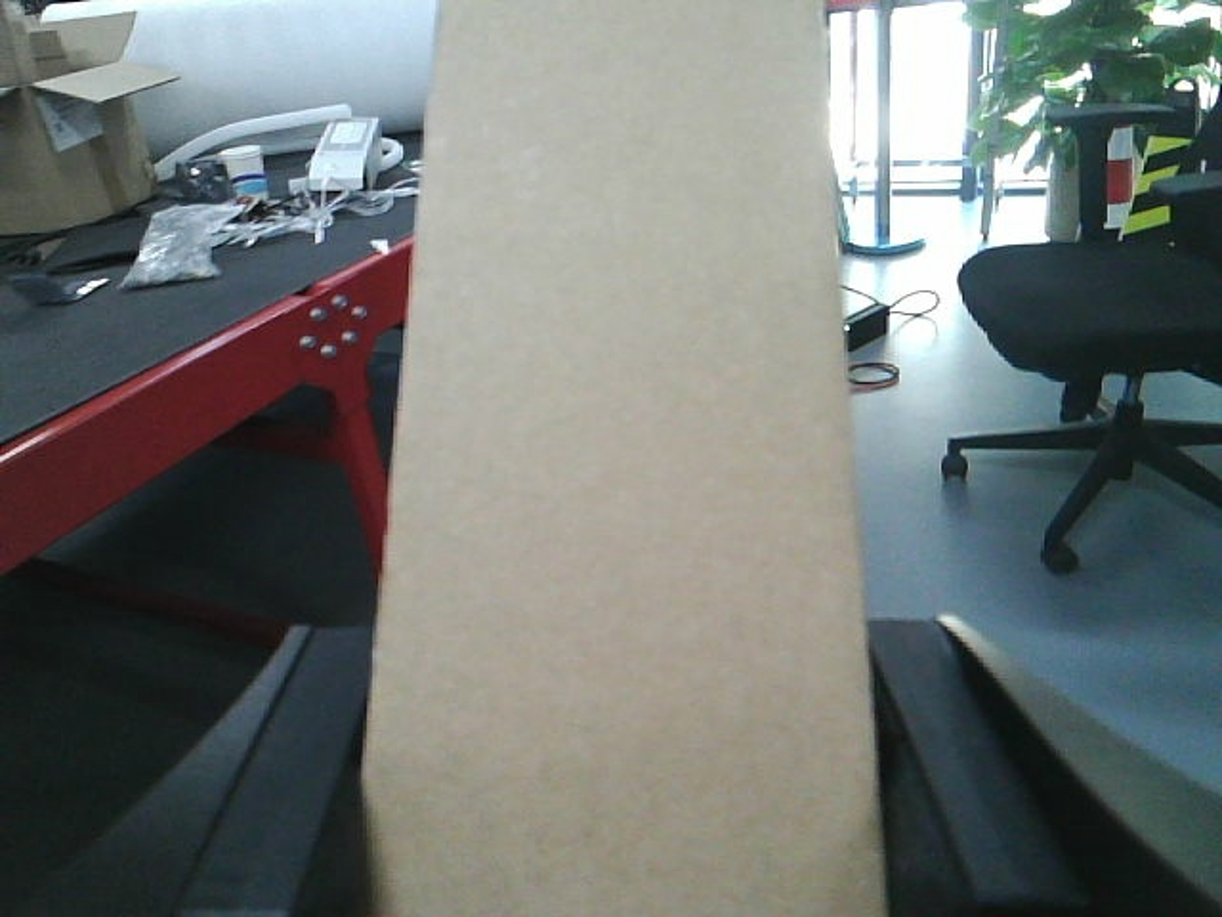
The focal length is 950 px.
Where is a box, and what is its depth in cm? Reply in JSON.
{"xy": [623, 383], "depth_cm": 9.2}
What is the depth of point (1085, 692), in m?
1.50
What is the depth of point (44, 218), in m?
1.60
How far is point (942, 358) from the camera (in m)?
2.64
